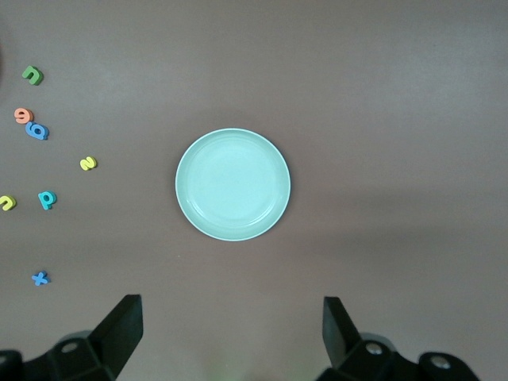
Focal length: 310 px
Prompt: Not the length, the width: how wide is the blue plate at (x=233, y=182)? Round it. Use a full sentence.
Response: The physical width of the blue plate at (x=233, y=182) comes out to 20 centimeters.

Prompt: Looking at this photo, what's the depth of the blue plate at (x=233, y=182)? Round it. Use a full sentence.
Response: As far as I can tell, the blue plate at (x=233, y=182) is 55 centimeters from the camera.

